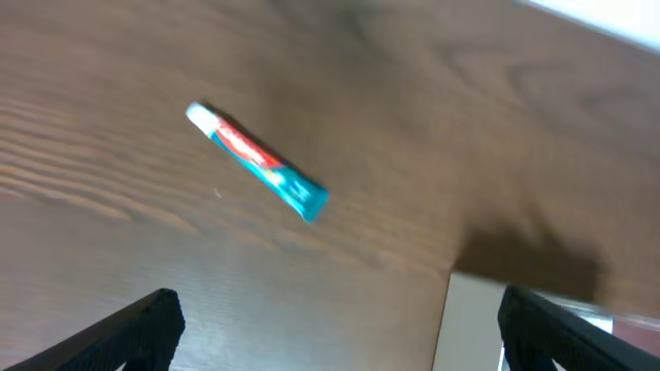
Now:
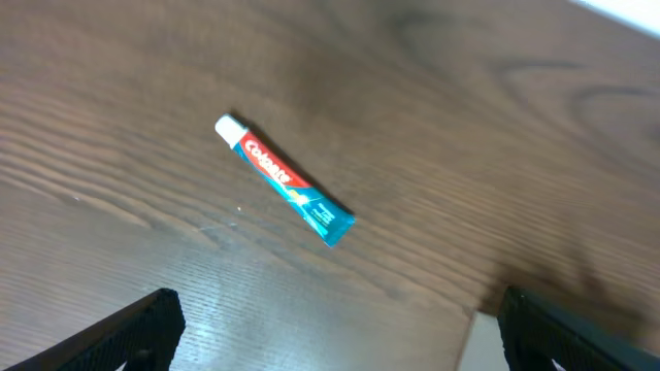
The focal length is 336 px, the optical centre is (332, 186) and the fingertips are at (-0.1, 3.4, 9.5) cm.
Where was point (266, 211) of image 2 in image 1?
[243, 193]
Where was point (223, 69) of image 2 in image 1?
[190, 66]
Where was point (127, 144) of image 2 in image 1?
[103, 141]
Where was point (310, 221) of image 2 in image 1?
[288, 199]
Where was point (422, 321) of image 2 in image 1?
[402, 287]
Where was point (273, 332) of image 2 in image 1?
[260, 311]
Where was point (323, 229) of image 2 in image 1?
[300, 206]
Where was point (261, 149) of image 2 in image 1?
[235, 134]
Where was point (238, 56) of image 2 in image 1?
[203, 53]
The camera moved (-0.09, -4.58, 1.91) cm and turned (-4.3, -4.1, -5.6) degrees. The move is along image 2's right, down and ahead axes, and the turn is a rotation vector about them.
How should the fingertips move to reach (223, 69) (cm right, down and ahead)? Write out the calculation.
Same point in image 1: (190, 66)
Lens distortion: small
Corrected for the turn = (190, 66) rotated by (4.3, 4.1, 5.6) degrees = (227, 28)
Disparity in y = 28 - 69 = -41 px
Pixels from centre = 28 - 186 = -158 px
Depth = (focal length * move down - pixels from centre * move ahead) / disparity = (336 * (-4.58) - (-158) * 1.91) / (-41) = (-1538.88 - (-301.78)) / (-41) = -1237.1 / (-41) = 30.2 cm
Right of the camera = (x - centre x) * depth / focal length = (223 - 332) * 30.2 / 336 = -9.8 cm
Down from the camera = (y - centre y) * depth / focal length = (69 - 186) * 30.2 / 336 = -10.5 cm
From the fingertips = (right, down, depth) - fingertips = (-9.8, -10.5, 30.2) - (-0.1, 3.4, 9.5) = (-9.7, -13.9, 20.7) cm
If I closed now, would that point be between the fingertips? no
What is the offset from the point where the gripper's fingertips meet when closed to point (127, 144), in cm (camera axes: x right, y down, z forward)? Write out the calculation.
Same point in image 1: (103, 141)
Lens distortion: small
Corrected for the turn = (103, 141) rotated by (4.3, 4.1, 5.6) degrees = (140, 97)
Disparity in y = 97 - 144 = -47 px
Pixels from centre = 97 - 186 = -89 px
Depth = (focal length * move down - pixels from centre * move ahead) / disparity = (336 * (-4.58) - (-89) * 1.91) / (-47) = (-1538.88 - (-169.99)) / (-47) = -1368.89 / (-47) = 29.1 cm
Right of the camera: about -18.0 cm
Down from the camera: about -3.6 cm
From the fingertips = (right, down, depth) - fingertips = (-18.0, -3.6, 29.1) - (-0.1, 3.4, 9.5) = (-17.9, -7.0, 19.6) cm
If I closed now, would that point be between the fingertips? no
